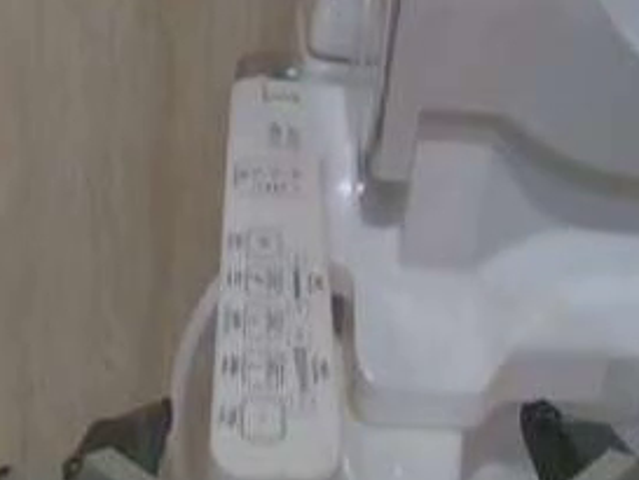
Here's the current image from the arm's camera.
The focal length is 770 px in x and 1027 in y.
- the point at <441, 111> distance to camera: 473 mm
- more distant: the point at <272, 221> or the point at <76, 19>: the point at <76, 19>
- the point at <148, 378> or the point at <427, 436> farther away: the point at <148, 378>
- depth at the point at <558, 289>: 516 mm
- the point at <76, 19> to the point at <427, 436> straight line: 490 mm
